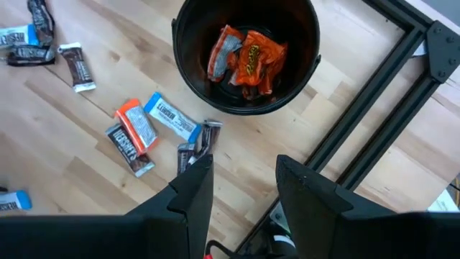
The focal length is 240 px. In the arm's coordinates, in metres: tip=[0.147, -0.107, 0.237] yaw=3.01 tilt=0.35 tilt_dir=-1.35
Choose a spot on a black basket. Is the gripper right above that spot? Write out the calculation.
Black basket: pixel (195, 56)
Going straight down, the gripper lands at: (256, 135)
Gap right in the image ≈ -0.079 m
Gap up in the image ≈ 0.106 m
Image right, in the arm's axes = (cos(yaw), sin(yaw)) = (cos(3.01), sin(3.01)) = (-0.991, 0.131)
Image up, in the arm's axes = (-sin(yaw), cos(yaw)) = (-0.131, -0.991)
Move = gap right × image right + gap up × image up = -0.079 × (-0.991, 0.131) + 0.106 × (-0.131, -0.991) = (0.064, -0.115) m
New position = tip + move = (0.147, -0.107) + (0.064, -0.115) = (0.211, -0.222) m
Length of the move = √(0.064² + (-0.115)²) = 0.132 m
Lined up (within 0.02 m)? 0.132 ≥ 0.02, so no
